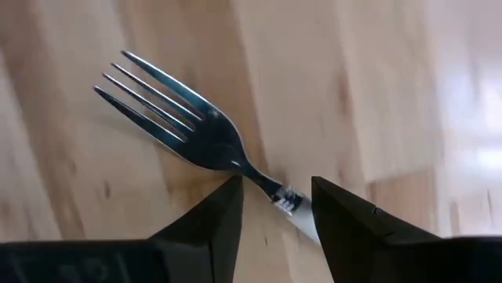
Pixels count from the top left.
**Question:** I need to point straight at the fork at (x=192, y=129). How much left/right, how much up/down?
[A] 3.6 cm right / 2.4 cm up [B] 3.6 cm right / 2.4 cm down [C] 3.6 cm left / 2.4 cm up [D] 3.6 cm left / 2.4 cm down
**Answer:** C

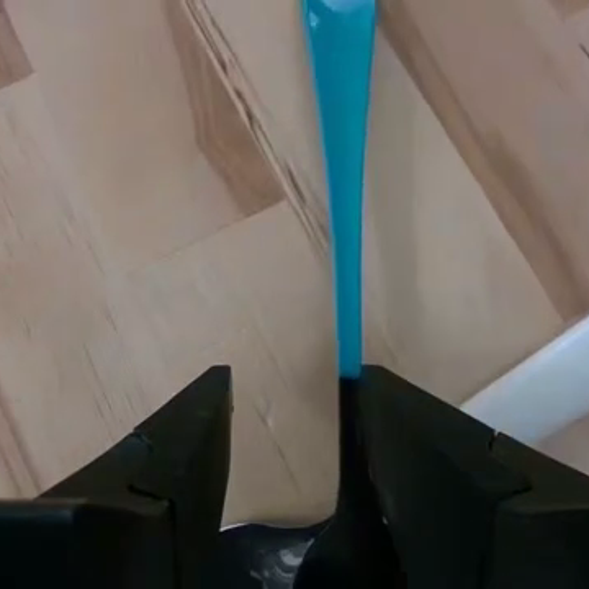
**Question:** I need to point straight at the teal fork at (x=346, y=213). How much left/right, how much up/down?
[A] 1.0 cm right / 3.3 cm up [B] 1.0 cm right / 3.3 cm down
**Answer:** A

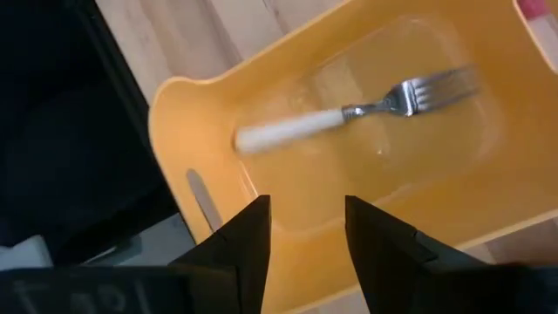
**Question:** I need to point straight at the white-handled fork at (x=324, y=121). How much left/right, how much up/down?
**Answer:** 1.9 cm right / 0.8 cm up

